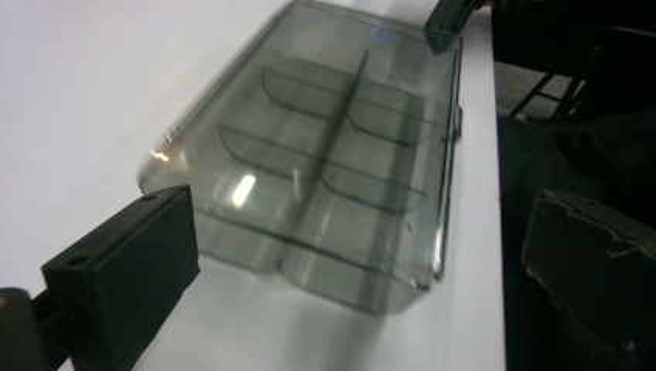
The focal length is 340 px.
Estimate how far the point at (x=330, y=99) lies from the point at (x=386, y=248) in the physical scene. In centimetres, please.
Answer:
11.0 centimetres
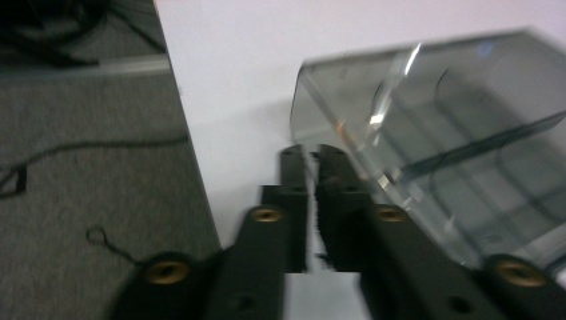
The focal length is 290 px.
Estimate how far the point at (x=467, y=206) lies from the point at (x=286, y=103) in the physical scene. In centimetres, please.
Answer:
12.6 centimetres
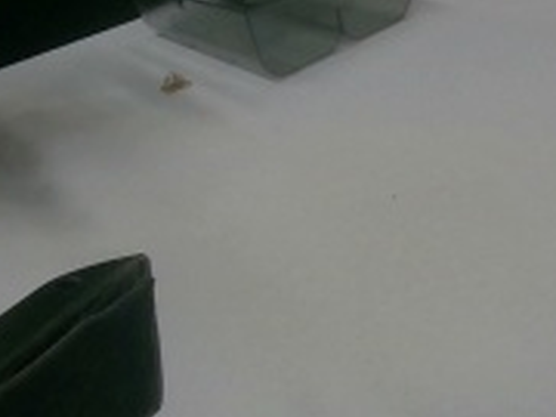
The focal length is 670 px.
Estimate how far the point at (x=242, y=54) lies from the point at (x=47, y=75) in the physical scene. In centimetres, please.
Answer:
18.0 centimetres
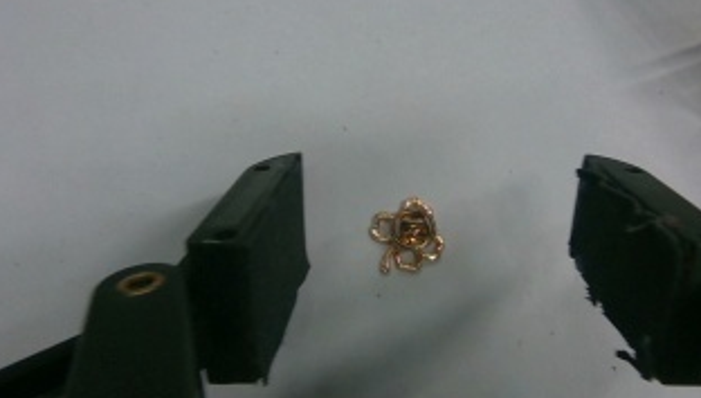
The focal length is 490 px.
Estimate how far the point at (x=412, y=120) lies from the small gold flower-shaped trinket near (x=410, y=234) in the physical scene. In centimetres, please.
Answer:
3.7 centimetres
